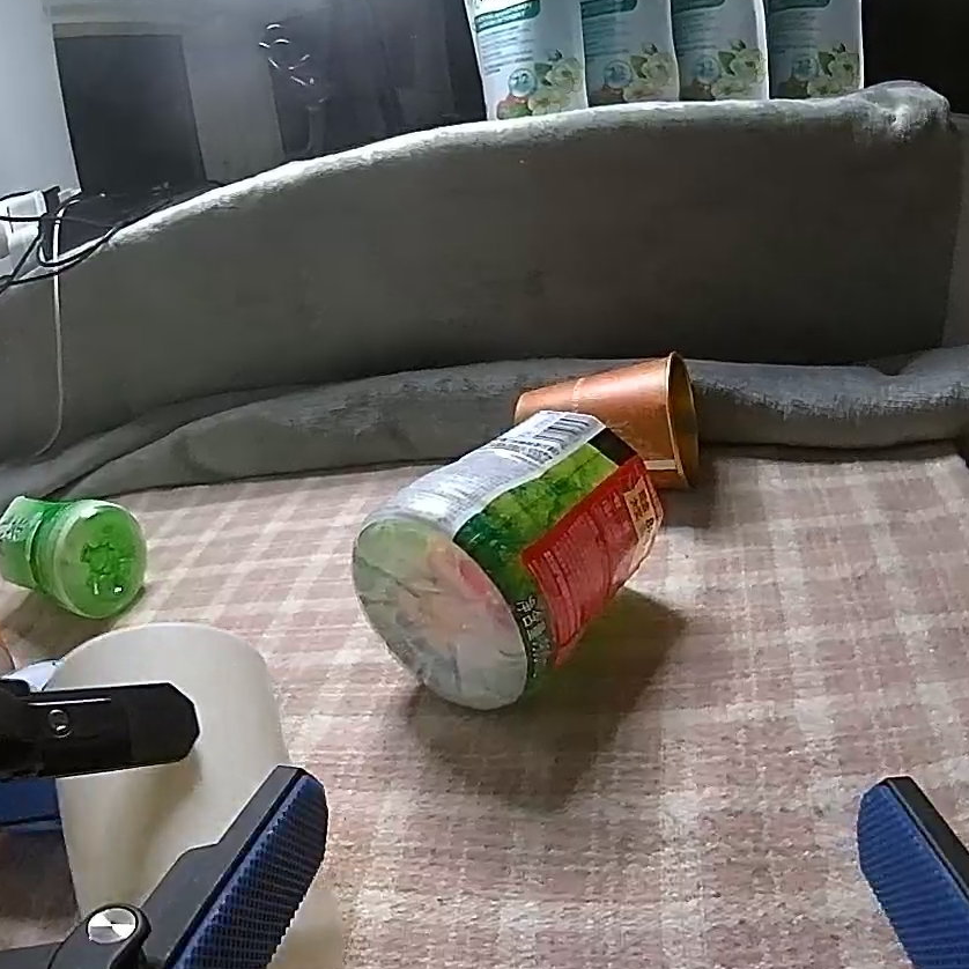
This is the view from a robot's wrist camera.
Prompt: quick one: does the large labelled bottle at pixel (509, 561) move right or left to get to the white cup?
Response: left

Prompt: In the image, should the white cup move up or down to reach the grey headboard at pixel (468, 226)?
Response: up

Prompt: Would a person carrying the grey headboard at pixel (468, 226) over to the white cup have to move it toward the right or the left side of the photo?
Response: left

